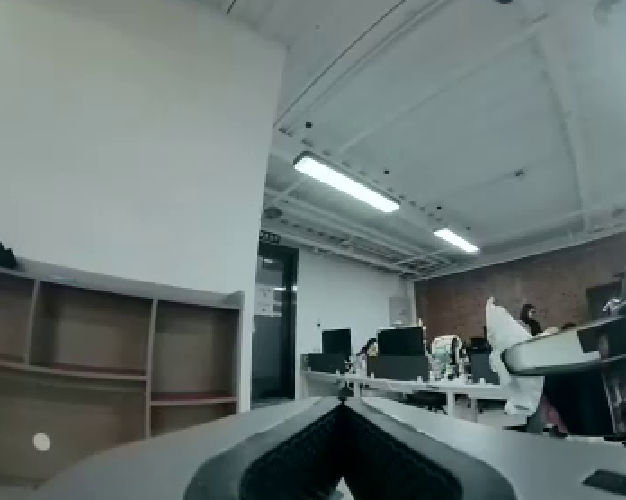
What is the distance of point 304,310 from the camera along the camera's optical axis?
4250 mm

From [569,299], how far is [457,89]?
402.9 cm

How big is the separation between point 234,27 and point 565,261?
5374 millimetres

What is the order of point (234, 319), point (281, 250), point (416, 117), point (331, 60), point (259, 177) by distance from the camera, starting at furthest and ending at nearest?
point (281, 250)
point (416, 117)
point (331, 60)
point (259, 177)
point (234, 319)

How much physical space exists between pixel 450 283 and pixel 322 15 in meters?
5.080

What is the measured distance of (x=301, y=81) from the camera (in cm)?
178.9

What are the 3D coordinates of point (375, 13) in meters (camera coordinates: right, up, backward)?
(0.333, 1.408, -1.268)

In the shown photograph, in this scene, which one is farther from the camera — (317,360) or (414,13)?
(317,360)

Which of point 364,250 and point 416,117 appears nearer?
point 416,117

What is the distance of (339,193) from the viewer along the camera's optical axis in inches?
124.27

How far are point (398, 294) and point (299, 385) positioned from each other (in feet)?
9.181

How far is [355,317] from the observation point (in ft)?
15.534

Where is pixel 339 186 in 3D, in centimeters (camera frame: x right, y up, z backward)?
(22.2, 56.0, -229.7)

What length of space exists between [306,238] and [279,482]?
4143 mm

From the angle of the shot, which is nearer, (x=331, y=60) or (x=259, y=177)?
(x=259, y=177)

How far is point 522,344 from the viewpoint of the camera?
0.176 m

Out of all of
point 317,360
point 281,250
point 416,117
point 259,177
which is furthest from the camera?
point 281,250

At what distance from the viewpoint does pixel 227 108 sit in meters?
1.132

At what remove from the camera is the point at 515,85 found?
60.05 inches

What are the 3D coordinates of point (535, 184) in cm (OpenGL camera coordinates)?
(267.2, 83.1, -258.9)

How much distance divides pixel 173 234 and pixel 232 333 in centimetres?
38.8

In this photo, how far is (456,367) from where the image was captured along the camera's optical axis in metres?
2.276

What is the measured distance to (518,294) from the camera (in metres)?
3.948
